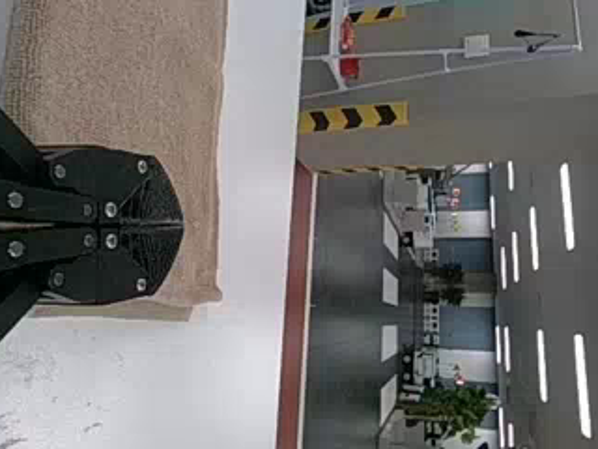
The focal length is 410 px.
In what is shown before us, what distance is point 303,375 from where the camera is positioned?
2.934 meters

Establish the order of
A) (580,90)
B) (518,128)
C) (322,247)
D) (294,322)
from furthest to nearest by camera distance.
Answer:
(322,247) → (294,322) → (518,128) → (580,90)

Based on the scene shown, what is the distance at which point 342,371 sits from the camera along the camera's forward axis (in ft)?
13.139

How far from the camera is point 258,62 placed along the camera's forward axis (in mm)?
431

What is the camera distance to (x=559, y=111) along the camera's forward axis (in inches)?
77.87

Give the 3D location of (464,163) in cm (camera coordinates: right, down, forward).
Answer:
(111.5, -41.1, 268.0)

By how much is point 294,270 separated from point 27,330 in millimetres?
2626

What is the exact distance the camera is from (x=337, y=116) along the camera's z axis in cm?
228.0

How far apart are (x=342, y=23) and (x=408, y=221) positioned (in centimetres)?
661.1

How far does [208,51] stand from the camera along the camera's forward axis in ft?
1.074

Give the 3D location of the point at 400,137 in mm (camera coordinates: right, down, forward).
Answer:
(603, -515, 2372)

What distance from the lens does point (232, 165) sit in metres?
0.379

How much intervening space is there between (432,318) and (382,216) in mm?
7503

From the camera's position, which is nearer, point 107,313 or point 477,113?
point 107,313

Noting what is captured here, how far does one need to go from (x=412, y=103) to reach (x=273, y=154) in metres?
1.858

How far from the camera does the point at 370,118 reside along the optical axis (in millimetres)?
2219

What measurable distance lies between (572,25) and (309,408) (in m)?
2.919

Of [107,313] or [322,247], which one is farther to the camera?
[322,247]

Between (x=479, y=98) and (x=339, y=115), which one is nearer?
(x=479, y=98)

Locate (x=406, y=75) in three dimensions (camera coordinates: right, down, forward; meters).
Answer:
(0.568, -0.786, 2.109)

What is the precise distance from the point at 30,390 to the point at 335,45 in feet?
6.849

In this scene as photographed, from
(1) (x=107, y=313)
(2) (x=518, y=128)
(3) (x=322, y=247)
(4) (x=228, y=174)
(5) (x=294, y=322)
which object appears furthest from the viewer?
(3) (x=322, y=247)

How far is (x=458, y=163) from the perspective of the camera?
2686mm
